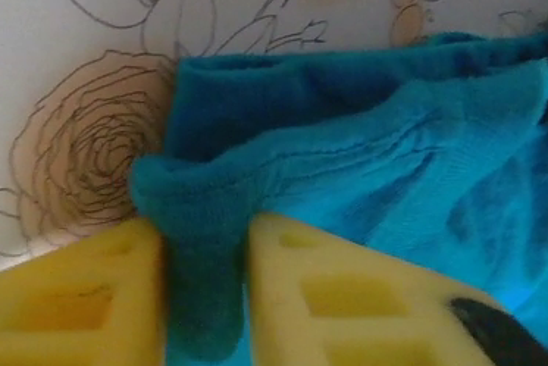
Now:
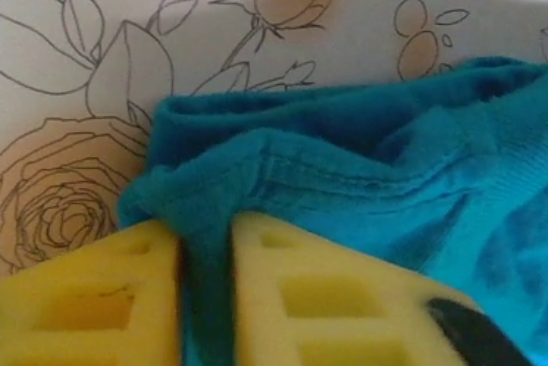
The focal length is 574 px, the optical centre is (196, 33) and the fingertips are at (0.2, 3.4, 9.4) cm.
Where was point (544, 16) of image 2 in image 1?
[502, 3]
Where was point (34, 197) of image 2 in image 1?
[87, 126]
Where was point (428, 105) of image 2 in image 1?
[414, 74]
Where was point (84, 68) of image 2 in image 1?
[143, 5]
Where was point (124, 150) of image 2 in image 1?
[167, 87]
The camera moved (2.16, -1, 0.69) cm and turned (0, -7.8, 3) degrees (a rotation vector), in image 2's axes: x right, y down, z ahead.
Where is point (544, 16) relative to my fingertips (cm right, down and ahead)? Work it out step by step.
Match in image 1: (502, 3)
Lens distortion: small
Corrected for the turn = (502, 3) rotated by (0, 7.8, -3) degrees = (609, -19)
Disparity in x = 609 - 544 = 65 px
Pixels from centre = 609 - 196 = 413 px
Depth = (focal length * move right - pixels from centre * move ahead) / disparity = (574 * 2.16 - 413 * 0.69) / 65 = (1239.84 - 284.97) / 65 = 954.87 / 65 = 14.7 cm
Right of the camera = (x - centre x) * depth / focal length = (544 - 196) * 14.7 / 574 = 8.9 cm
Down from the camera = (y - centre y) * depth / focal length = (16 - 33) * 14.7 / 574 = -0.4 cm
Offset = (right, down, depth) - fingertips = (8.9, -0.4, 14.7) - (0.2, 3.4, 9.4) = (8.7, -3.8, 5.3) cm
Would the fingertips close on that exact spot? no
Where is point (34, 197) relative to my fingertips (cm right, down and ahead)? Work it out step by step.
Match in image 1: (87, 126)
Lens distortion: small
Corrected for the turn = (87, 126) rotated by (0, 7.8, -3) degrees = (171, 128)
Disparity in x = 171 - 34 = 137 px
Pixels from centre = 171 - 196 = -25 px
Depth = (focal length * move right - pixels from centre * move ahead) / disparity = (574 * 2.16 - (-25) * 0.69) / 137 = (1239.84 - (-17.25)) / 137 = 1257.09 / 137 = 9.2 cm
Right of the camera = (x - centre x) * depth / focal length = (34 - 196) * 9.2 / 574 = -2.6 cm
Down from the camera = (y - centre y) * depth / focal length = (197 - 33) * 9.2 / 574 = 2.6 cm
Offset = (right, down, depth) - fingertips = (-2.6, 2.6, 9.2) - (0.2, 3.4, 9.4) = (-2.8, -0.8, -0.2) cm
Would the fingertips close on that exact spot? maybe
